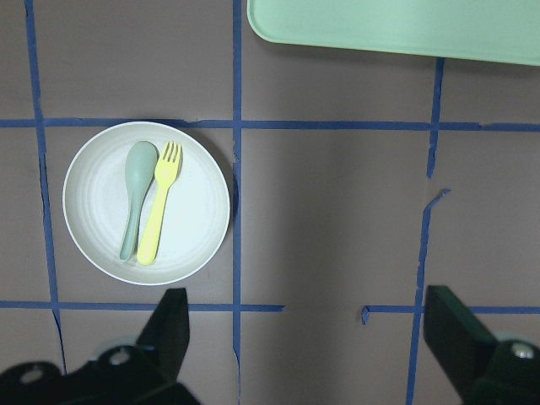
Prompt: If the spoon at pixel (141, 159) gets towed away from the middle of the image, which side goes first, right or left?
Response: Left.

Prompt: If a grasp were aimed at the exact centre of this view, on which side of the gripper would the off-white plate at pixel (94, 198) be, left or right?
Response: Left.

